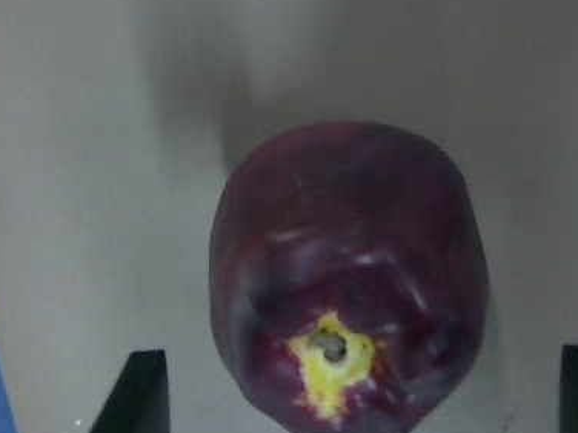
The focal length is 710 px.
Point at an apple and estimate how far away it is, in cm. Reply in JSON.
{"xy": [351, 281], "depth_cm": 15.1}
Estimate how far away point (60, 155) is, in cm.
22.5
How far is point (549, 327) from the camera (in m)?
0.228
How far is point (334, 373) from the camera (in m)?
0.151
